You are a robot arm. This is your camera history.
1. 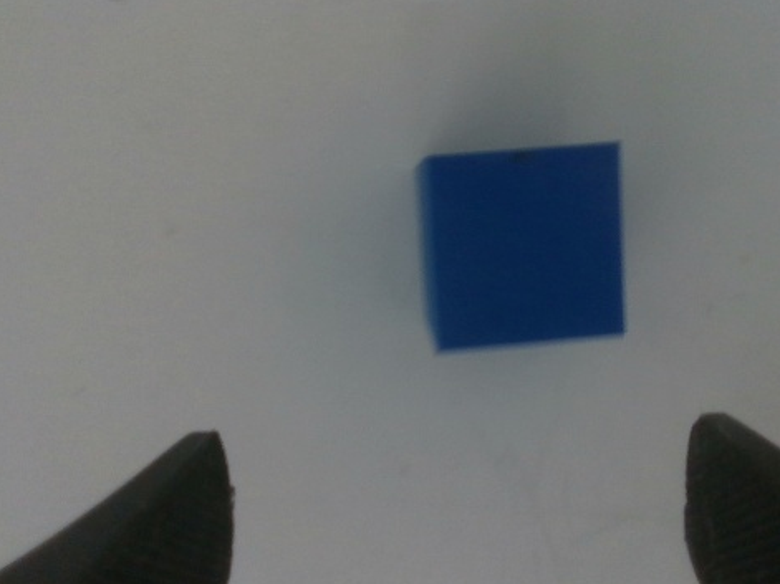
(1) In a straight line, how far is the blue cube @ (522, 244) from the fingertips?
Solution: About 8.5 cm.
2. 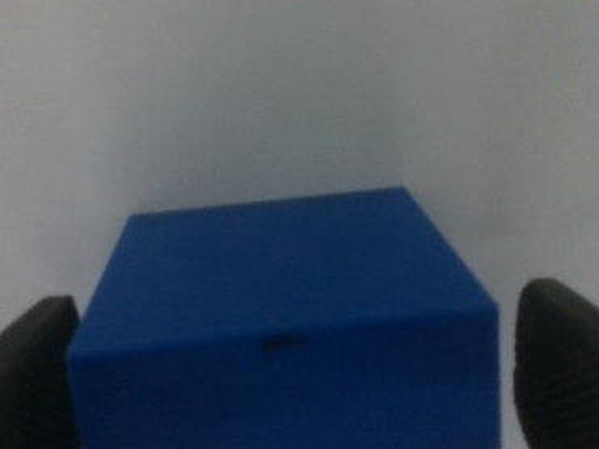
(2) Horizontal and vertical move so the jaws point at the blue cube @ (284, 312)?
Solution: Left 0.5 cm, up 1.7 cm.
